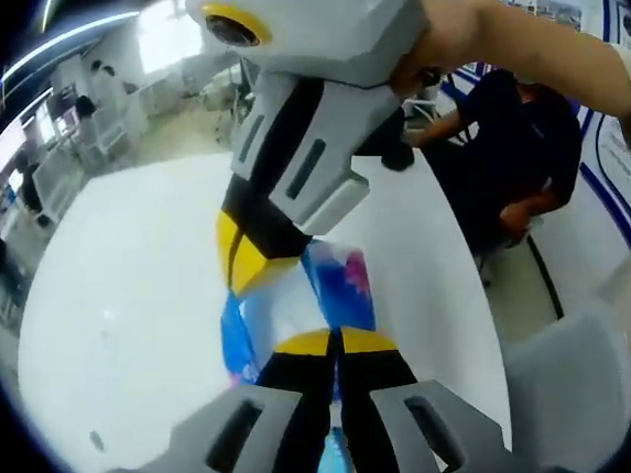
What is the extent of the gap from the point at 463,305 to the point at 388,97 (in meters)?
0.297

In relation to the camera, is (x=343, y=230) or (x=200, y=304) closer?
(x=200, y=304)

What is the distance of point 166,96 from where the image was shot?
300.3cm

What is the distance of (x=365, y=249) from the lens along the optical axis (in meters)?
0.330

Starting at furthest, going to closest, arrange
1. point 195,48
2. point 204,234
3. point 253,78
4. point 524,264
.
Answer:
point 195,48
point 524,264
point 253,78
point 204,234

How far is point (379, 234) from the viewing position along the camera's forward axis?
1.132ft

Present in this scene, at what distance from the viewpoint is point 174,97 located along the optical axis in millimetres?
3101

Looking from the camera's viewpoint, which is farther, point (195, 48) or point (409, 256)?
point (195, 48)

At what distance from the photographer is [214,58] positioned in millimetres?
2861

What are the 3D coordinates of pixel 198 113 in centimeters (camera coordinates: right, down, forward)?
(-180.6, -179.9, 283.6)

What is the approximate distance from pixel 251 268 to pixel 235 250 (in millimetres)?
18

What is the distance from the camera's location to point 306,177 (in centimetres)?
9.2

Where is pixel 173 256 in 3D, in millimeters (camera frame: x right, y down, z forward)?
(-239, 36, 337)

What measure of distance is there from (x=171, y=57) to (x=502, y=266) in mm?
5340

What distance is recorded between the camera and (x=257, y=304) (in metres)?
0.131

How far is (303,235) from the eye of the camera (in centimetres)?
10.4

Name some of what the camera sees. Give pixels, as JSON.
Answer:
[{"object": "pack", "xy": [318, 293]}, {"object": "white bench", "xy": [140, 293]}]

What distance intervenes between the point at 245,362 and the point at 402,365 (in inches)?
3.72
